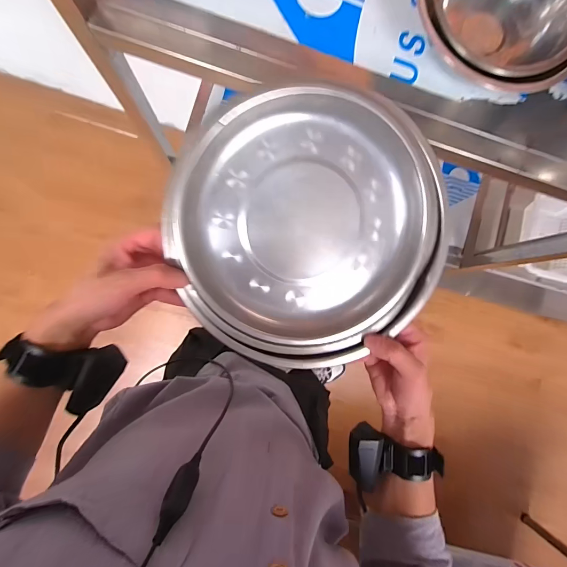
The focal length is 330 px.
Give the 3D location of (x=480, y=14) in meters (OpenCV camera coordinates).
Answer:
(0.230, -0.315, 0.382)

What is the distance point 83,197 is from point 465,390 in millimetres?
1859

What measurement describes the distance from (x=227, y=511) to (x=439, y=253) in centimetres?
28.3

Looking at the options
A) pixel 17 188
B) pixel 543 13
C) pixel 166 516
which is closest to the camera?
pixel 166 516

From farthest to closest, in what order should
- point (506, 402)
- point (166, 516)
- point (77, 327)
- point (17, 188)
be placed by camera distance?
point (506, 402)
point (17, 188)
point (77, 327)
point (166, 516)

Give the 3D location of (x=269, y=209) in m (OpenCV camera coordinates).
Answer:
(-0.014, -0.073, 0.320)

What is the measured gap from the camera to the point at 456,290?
59.13 inches

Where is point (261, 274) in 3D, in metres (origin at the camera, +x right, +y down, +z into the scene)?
(-0.022, -0.010, 0.336)

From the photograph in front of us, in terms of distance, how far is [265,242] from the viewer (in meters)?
0.331

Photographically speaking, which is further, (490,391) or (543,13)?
(490,391)

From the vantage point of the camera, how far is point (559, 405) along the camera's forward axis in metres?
1.774

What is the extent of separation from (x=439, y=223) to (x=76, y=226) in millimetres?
1513

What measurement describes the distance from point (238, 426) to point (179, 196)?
0.709 feet

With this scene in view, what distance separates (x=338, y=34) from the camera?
36.8 cm

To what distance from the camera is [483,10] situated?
38.1cm

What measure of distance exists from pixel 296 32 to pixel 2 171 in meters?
1.237

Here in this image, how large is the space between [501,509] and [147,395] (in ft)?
5.405

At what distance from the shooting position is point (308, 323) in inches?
13.56

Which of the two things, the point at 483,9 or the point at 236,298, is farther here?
the point at 483,9

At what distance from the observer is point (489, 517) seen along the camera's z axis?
53.01 inches

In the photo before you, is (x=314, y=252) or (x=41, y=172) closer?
(x=314, y=252)

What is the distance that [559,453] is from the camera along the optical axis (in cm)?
175.5

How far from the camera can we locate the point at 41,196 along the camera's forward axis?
4.114 ft
